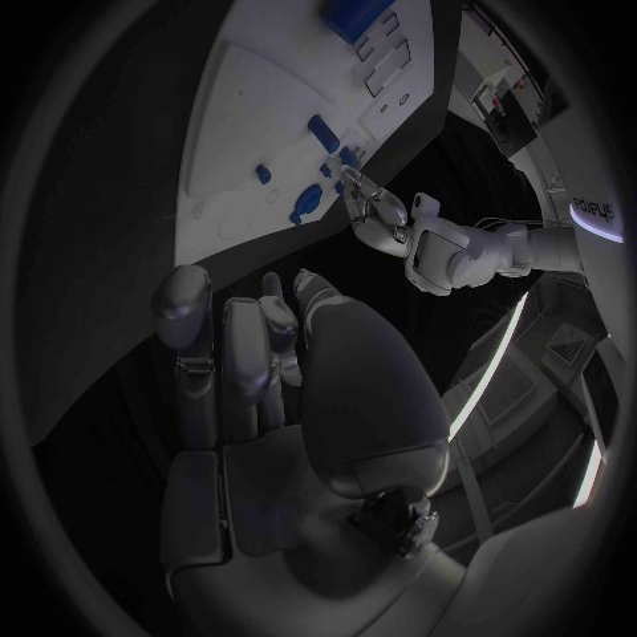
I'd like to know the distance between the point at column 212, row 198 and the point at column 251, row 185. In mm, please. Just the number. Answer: 44
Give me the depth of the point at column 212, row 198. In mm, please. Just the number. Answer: 158
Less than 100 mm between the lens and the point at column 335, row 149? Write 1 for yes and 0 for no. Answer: 0
